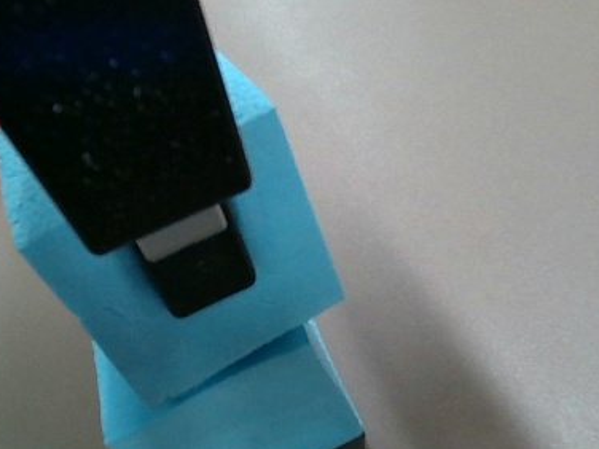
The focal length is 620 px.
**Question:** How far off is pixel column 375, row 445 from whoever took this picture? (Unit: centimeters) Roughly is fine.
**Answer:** 20 cm.

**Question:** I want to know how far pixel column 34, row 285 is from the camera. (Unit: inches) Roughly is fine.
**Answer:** 12 in.

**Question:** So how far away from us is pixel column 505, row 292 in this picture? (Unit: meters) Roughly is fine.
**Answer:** 0.22 m.

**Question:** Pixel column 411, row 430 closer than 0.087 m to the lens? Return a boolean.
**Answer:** False

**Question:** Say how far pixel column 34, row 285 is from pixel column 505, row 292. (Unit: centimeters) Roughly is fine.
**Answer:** 23 cm.

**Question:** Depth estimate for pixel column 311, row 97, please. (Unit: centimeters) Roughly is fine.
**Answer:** 34 cm.

